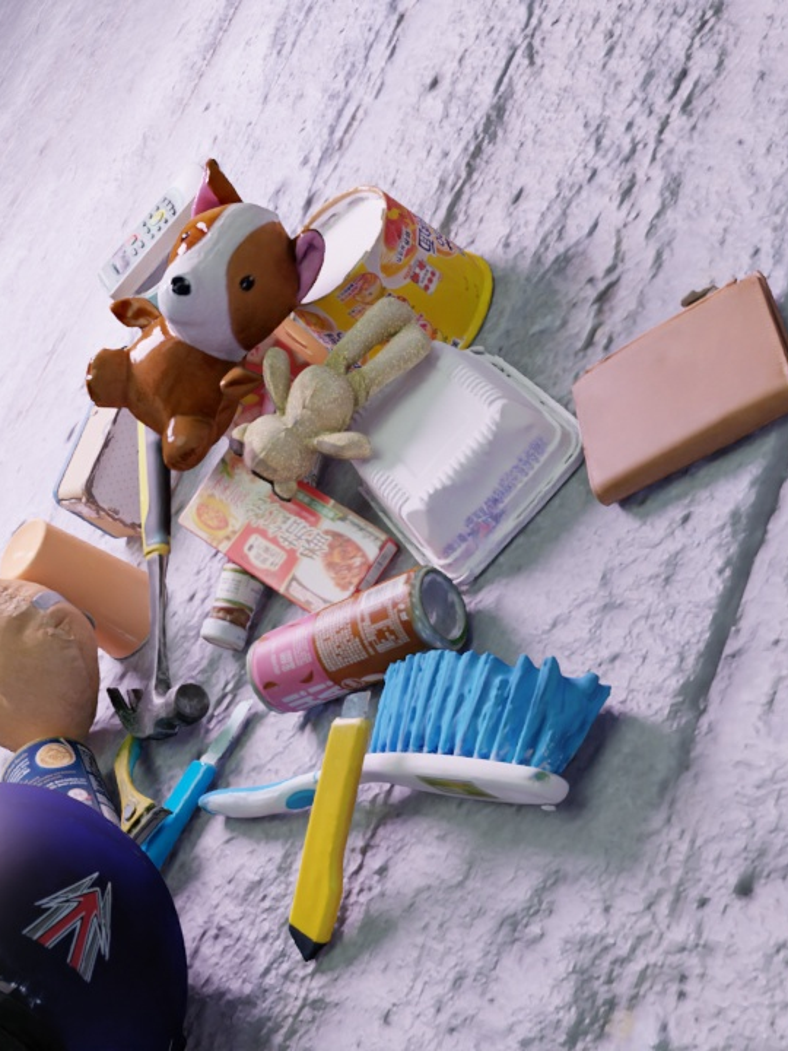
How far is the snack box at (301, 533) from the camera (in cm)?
94.9
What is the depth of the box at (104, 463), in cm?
119.7
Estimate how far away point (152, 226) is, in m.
1.15
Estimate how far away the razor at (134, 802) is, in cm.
97.5
